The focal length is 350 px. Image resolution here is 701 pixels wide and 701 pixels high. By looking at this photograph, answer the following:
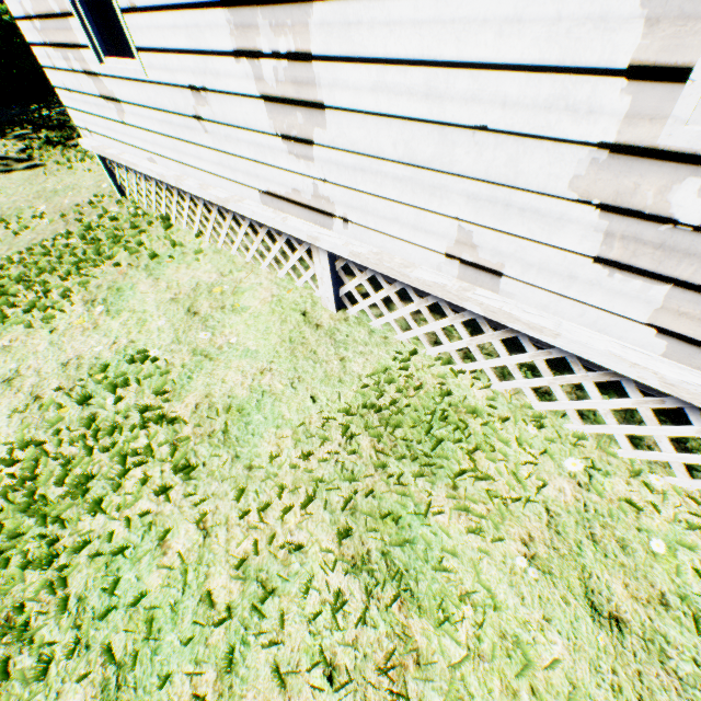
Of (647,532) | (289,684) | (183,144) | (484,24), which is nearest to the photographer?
(484,24)

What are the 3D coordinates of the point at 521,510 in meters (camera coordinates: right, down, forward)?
(1.05, 0.98, 2.15)

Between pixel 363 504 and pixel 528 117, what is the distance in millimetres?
2222

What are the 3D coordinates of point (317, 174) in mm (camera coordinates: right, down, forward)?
(-242, -1273, 2539)

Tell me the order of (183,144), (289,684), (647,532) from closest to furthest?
(289,684), (647,532), (183,144)

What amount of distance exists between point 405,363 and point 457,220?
50.6 inches

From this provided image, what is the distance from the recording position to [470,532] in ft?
6.80

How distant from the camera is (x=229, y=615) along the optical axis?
189 cm

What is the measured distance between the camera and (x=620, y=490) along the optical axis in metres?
2.21

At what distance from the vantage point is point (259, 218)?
127 inches

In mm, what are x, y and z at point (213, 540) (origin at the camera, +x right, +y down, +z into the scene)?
(-860, 1189, 2193)

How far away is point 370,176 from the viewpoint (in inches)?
87.9

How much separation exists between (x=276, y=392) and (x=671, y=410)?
2.97 meters

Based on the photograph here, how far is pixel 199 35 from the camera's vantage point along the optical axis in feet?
8.14

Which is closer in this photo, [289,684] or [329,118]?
[289,684]

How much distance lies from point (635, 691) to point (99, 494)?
3.23 meters

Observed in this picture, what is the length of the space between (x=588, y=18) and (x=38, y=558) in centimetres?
374

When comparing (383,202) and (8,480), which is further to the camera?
(8,480)

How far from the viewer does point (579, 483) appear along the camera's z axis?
225cm

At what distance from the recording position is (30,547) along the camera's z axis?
2254mm

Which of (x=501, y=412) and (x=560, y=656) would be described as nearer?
(x=560, y=656)

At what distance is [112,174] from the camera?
5734 millimetres

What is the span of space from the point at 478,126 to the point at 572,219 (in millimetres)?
617
